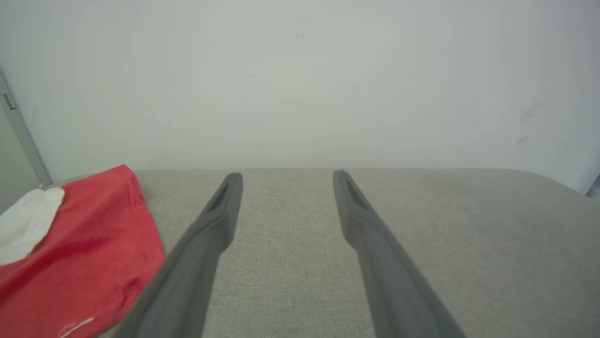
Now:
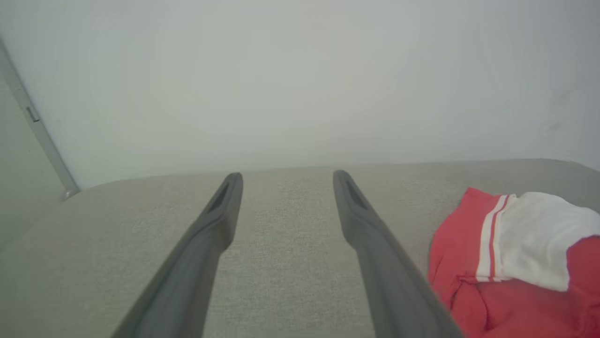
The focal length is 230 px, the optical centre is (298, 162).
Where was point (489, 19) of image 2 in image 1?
[464, 39]
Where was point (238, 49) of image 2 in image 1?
[227, 49]
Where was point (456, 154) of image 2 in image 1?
[432, 163]
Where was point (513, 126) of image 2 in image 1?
[483, 139]
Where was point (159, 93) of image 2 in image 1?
[144, 88]
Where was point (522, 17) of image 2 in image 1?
[494, 38]
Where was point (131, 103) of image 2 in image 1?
[114, 96]
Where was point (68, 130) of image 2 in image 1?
[46, 120]
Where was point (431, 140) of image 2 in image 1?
[408, 148]
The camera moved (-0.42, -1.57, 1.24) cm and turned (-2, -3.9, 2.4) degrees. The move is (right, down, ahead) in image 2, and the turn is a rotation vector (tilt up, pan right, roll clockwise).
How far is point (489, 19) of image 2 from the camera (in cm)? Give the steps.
Same point in image 1: (464, 39)
Lens distortion: too large to triangulate
Depth by eye ≈ 50.0 cm
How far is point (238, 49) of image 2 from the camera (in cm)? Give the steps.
Same point in image 1: (227, 49)
Lens distortion: small
Without the rotation = (227, 49) rotated by (2, 3.9, -2.4) degrees = (238, 44)
Parallax in y = 44 − 49 = -5 px, too small to triangulate
Depth by eye ≈ 49.1 cm
